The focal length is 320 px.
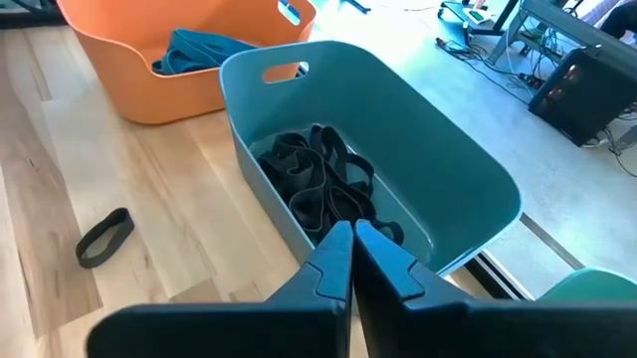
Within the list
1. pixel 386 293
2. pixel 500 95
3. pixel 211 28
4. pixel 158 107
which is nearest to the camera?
pixel 386 293

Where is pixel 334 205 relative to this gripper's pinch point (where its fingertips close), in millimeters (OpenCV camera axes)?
(0, 8, 222)

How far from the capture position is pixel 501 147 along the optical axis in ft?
6.677

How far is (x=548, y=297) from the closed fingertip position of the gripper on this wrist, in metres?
0.224

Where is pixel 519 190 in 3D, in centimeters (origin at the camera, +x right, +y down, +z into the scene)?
(16.8, 0.9, 27.8)

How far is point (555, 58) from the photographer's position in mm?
2675

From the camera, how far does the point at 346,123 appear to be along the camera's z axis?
43.1 cm

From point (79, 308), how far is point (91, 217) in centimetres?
8.7

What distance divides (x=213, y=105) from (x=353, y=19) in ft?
9.131

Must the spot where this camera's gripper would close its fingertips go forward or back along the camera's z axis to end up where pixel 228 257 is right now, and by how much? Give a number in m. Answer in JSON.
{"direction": "forward", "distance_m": 0.199}

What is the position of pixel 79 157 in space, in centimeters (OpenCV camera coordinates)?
(-26.1, -2.3, 34.1)

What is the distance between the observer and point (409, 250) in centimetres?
34.9

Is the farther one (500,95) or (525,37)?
(525,37)

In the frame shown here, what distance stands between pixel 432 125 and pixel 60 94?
0.441 metres

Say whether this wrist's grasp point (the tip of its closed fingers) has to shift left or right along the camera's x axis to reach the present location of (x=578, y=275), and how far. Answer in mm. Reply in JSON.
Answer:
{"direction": "right", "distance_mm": 177}

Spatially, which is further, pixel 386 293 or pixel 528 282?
pixel 528 282

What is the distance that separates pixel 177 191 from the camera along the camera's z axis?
34.1 centimetres

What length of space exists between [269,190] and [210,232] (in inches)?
3.33

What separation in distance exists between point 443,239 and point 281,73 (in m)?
0.270

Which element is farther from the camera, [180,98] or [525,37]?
[525,37]

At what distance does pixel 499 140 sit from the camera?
2080 mm

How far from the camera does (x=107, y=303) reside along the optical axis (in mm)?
260

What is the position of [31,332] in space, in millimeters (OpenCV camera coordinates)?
(-217, 113, 237)

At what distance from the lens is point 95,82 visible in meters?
0.418

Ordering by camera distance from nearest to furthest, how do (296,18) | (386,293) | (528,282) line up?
(386,293)
(296,18)
(528,282)

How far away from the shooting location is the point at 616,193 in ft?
6.517

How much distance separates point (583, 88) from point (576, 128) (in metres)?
0.282
